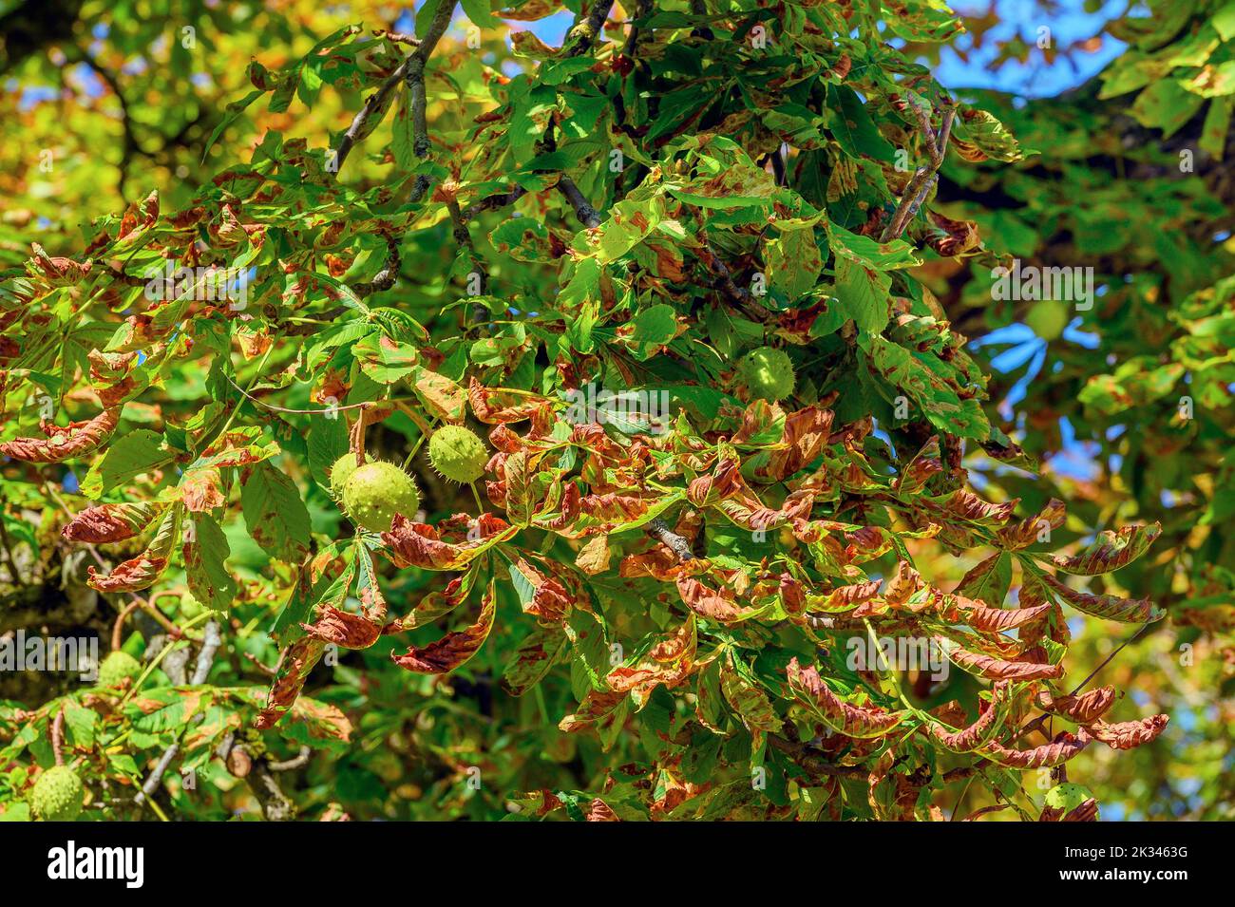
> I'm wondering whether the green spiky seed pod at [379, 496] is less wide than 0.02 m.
No
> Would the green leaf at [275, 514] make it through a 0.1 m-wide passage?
Yes
